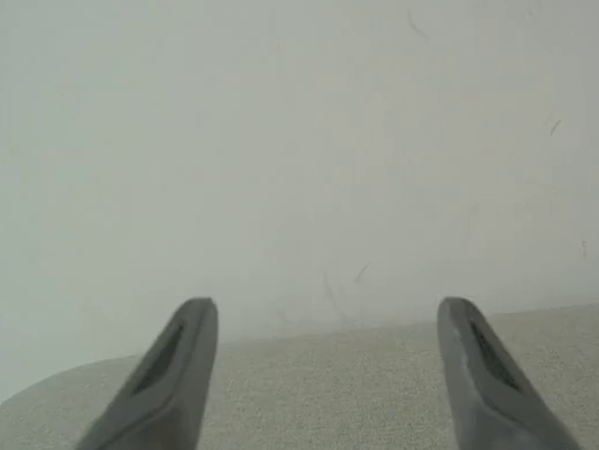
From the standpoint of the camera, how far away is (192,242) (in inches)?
24.24

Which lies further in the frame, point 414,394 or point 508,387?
point 414,394

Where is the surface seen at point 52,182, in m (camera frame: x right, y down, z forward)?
(-0.256, -0.043, 0.615)

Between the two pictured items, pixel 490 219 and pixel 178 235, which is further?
pixel 178 235

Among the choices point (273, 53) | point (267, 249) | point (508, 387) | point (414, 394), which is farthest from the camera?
point (267, 249)

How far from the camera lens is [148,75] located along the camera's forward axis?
55.9 centimetres

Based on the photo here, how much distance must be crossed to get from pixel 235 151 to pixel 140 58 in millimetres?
120

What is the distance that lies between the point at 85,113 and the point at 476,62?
1.238 feet

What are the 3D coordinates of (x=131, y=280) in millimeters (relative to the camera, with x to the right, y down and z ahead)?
(-186, 63, 645)

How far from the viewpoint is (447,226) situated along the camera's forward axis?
56.4 cm

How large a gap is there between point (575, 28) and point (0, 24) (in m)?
0.53

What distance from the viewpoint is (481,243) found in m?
0.57

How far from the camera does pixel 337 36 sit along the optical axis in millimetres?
519

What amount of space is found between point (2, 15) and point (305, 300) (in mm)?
401

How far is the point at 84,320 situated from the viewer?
67.5 centimetres

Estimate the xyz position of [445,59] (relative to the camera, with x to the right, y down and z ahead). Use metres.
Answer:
(0.132, -0.148, 0.509)

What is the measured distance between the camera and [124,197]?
1.996 ft

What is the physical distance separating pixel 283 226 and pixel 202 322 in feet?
1.62

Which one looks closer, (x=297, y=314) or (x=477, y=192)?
(x=477, y=192)

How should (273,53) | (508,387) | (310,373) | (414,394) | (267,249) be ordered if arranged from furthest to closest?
(267,249)
(273,53)
(310,373)
(414,394)
(508,387)

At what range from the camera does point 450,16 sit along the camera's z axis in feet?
1.63

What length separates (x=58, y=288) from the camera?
662 mm

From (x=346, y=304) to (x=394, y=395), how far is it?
0.26 meters
